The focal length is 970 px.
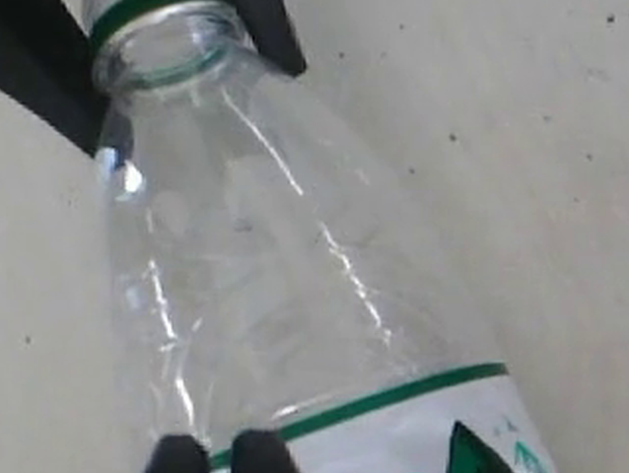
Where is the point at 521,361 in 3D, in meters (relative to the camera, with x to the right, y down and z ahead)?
(0.040, 0.024, 0.193)

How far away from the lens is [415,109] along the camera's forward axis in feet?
0.696

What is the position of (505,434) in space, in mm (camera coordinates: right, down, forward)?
(28, 29, 147)

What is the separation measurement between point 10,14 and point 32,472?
3.98 inches

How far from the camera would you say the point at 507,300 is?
197 mm

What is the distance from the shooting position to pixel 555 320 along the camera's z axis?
19.4cm

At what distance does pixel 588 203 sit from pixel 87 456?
11.6 centimetres

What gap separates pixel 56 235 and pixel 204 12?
71 mm

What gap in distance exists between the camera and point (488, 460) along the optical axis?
0.143 meters

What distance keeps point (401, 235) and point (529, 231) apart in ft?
0.084

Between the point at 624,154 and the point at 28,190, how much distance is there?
13.2 cm

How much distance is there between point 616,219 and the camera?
0.646ft

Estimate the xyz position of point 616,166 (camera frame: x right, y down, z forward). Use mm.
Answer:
(59, -14, 199)

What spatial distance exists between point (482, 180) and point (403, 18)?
0.137 feet

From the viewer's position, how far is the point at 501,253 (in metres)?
0.200

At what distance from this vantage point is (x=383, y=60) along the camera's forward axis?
217mm

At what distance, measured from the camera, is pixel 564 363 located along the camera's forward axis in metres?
0.192

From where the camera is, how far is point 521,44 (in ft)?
0.691
